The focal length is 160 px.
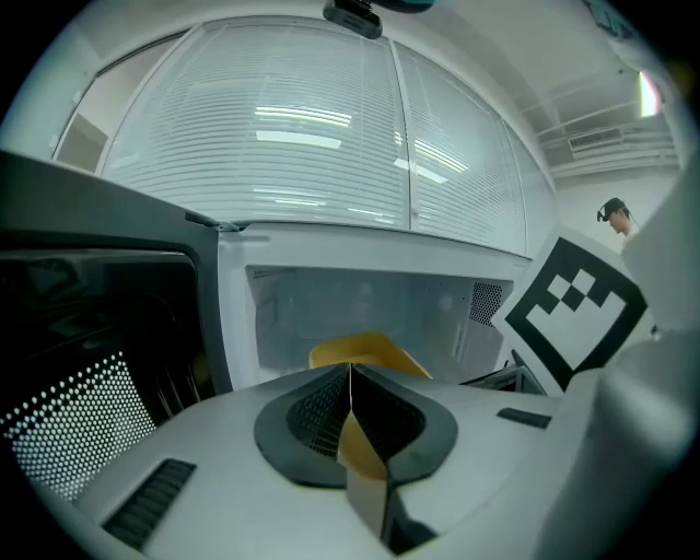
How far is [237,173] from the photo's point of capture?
0.34 metres

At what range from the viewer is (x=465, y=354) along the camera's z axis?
0.22 metres

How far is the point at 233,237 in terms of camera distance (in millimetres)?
97

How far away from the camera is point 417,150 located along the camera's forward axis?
1.542ft

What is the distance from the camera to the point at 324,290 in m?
0.38

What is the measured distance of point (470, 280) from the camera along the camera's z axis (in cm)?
21.9

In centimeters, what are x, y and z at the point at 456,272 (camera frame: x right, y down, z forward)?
(9.5, -0.8, 13.1)

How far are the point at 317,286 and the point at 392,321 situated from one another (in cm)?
21.1

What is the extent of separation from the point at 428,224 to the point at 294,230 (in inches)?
20.39

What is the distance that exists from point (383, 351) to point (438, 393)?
0.15m

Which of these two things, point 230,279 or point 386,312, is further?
point 386,312

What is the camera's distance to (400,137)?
45.0cm

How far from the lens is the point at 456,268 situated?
13.0 cm

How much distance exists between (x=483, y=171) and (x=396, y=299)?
840mm

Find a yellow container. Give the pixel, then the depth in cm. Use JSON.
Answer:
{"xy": [368, 349], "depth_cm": 21.3}

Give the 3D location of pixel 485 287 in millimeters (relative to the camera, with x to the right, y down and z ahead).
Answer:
(191, 8, 193)

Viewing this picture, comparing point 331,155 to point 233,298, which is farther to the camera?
point 331,155
